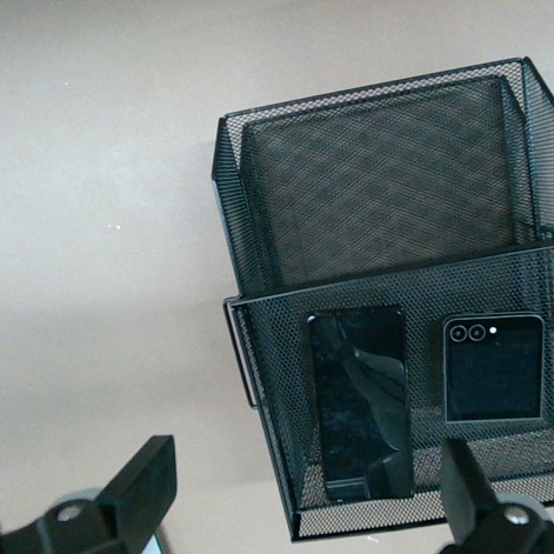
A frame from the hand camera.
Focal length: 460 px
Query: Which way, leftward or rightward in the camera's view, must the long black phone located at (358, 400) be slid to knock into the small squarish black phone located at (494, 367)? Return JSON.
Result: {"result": "rightward"}
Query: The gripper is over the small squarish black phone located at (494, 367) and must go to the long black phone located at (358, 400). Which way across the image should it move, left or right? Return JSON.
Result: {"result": "left"}
